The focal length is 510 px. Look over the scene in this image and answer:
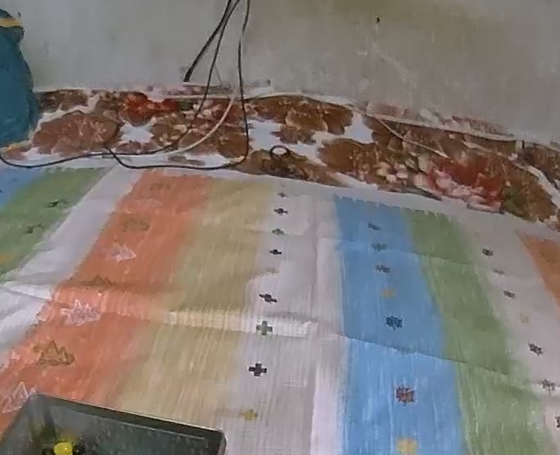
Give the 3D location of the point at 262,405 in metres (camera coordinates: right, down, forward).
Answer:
(-0.012, 0.148, 0.410)

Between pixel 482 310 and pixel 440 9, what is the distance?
29.15 inches

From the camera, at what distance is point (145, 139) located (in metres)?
0.980

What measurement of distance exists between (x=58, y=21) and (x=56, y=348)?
1002 mm

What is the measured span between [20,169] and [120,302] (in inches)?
19.28

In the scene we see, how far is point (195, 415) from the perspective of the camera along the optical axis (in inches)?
15.44

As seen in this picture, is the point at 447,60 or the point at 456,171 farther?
the point at 447,60

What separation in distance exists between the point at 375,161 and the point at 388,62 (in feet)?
0.928

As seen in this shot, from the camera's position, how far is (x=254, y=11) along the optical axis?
108.9 cm

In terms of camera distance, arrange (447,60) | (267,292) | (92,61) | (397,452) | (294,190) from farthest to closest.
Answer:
(92,61) → (447,60) → (294,190) → (267,292) → (397,452)

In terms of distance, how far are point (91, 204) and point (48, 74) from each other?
0.673 m

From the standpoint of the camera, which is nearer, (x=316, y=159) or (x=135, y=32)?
(x=316, y=159)

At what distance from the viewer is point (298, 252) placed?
65.5 cm

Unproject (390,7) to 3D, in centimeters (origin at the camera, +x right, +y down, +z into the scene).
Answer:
(27.1, -49.5, 104.9)

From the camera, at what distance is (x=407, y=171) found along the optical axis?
0.973m

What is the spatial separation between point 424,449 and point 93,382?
0.296 metres

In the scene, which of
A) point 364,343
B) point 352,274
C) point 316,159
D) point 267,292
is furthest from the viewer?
point 316,159

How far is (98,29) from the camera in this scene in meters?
1.132

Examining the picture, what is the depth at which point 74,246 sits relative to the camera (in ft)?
2.008

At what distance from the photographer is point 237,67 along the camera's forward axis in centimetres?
115.1

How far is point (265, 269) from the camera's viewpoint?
1.989 feet

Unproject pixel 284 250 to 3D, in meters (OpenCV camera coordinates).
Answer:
(0.006, 0.030, 0.652)

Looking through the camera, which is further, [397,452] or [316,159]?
[316,159]
